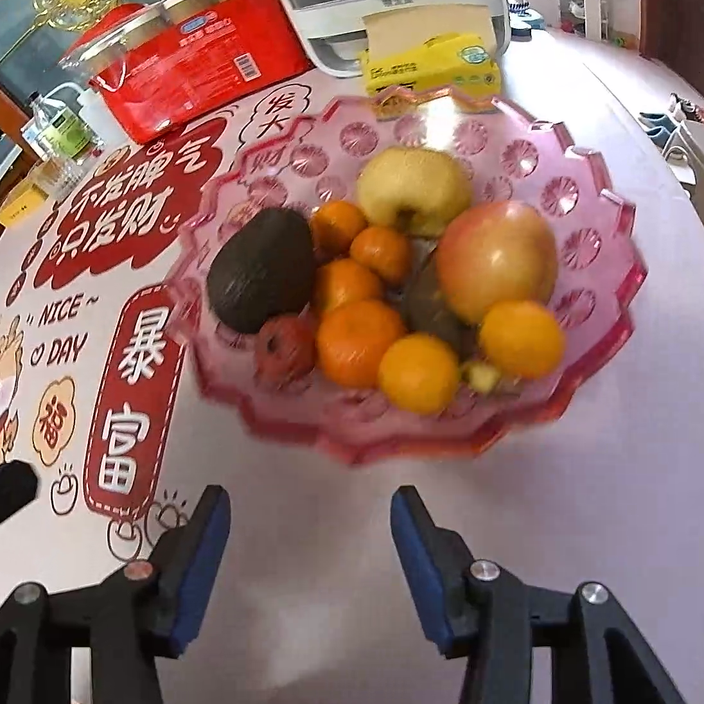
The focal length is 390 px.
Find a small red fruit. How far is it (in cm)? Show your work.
Pixel: (286, 348)
Opposite edges: (285, 315), (285, 383)
Apparent span = 383 - 315 = 68 px
Real span ≈ 3.3 cm
Depth = focal length × real span / apparent span = 390 × 3.3 / 68 = 18.9 cm
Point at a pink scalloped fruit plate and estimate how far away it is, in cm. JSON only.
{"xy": [582, 198], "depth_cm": 16.6}
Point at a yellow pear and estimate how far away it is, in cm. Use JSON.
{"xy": [413, 184], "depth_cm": 19.8}
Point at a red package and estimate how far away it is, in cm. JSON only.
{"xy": [198, 72], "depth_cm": 38.4}
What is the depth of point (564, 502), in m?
0.171
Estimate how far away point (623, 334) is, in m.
0.122
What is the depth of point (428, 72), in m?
0.259
